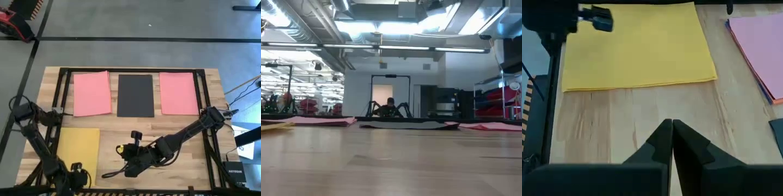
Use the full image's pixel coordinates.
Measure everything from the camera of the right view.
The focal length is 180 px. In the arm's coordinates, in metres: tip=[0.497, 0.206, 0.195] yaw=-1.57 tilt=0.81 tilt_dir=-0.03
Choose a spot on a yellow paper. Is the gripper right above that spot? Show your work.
Yellow paper: at (634, 46)
Spot straight below the gripper: (661, 163)
Offset right in the image: about -0.059 m
Offset up in the image: about 0.243 m
Image right, in the arm's axes = (cos(yaw), sin(yaw)) = (cos(-1.57), sin(-1.57)) = (0.001, -1.000)
Image up, in the arm's axes = (-sin(yaw), cos(yaw)) = (1.000, 0.001)
Move = offset right * image right + offset up * image up = -0.059 * (0.001, -1.000) + 0.243 * (1.000, 0.001) = (0.243, 0.059) m
Goal = tip + move = (0.497, 0.206) + (0.243, 0.059) = (0.740, 0.265) m
Distance to move = sqrt(0.243^2 + 0.059^2) = 0.250 m
Lined up (within 0.02 m)? 0.250 >= 0.02, so no
